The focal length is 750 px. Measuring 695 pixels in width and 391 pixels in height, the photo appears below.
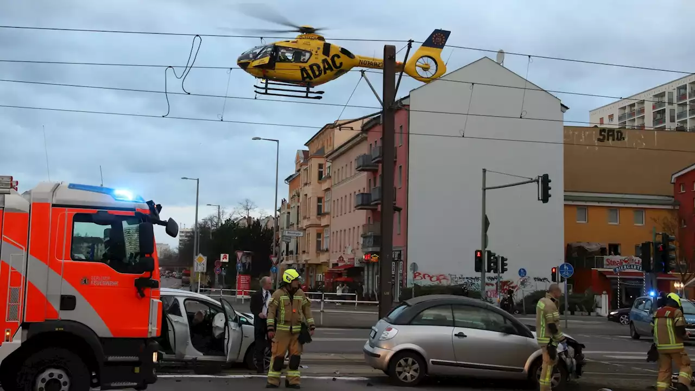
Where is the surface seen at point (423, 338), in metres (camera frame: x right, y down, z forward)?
(1.27, 2.38, 12.53)

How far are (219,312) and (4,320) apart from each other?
525cm

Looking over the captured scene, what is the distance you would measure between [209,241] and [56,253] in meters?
70.9

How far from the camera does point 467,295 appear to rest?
47.8m

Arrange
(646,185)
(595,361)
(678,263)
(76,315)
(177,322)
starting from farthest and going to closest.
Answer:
(646,185) → (678,263) → (595,361) → (177,322) → (76,315)

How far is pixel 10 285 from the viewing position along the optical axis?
29.2ft

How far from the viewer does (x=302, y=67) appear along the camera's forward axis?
70.7 feet

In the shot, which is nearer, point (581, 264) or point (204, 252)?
point (581, 264)

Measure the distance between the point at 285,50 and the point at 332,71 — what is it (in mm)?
1454

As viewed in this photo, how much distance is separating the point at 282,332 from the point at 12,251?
4291mm

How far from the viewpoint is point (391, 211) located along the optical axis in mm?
18484

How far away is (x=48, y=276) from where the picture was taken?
357 inches

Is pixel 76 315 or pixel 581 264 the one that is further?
pixel 581 264

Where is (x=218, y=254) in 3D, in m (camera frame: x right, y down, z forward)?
(-13.04, 5.93, 75.81)

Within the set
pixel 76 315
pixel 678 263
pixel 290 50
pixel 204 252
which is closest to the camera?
pixel 76 315

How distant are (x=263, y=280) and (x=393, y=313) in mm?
2492

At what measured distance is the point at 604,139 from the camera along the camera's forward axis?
62.3 m

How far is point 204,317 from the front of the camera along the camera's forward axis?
541 inches

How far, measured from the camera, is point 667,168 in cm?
6281

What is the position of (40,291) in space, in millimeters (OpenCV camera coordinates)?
(-3671, 1148, 9016)

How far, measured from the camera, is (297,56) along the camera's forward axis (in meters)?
21.5

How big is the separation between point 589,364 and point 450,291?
102 ft

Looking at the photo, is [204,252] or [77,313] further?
[204,252]
